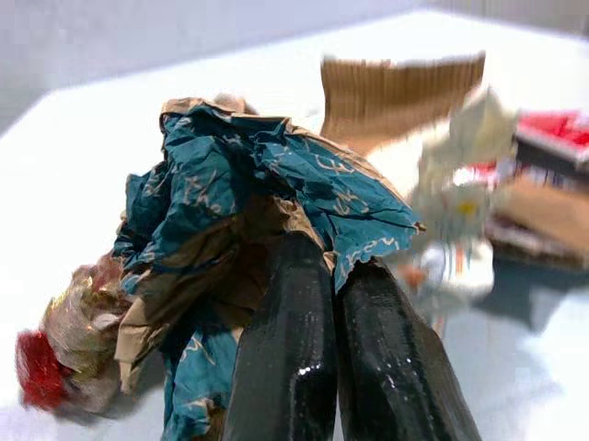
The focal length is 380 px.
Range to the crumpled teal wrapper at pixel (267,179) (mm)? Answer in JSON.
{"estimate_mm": 111}
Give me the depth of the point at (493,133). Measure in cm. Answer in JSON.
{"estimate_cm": 15.8}
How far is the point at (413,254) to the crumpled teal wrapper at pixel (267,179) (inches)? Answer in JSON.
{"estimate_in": 2.7}
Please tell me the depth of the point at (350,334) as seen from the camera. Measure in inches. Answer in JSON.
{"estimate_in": 2.6}
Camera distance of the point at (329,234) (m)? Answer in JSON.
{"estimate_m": 0.095}
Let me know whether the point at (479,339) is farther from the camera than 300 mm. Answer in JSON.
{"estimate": false}
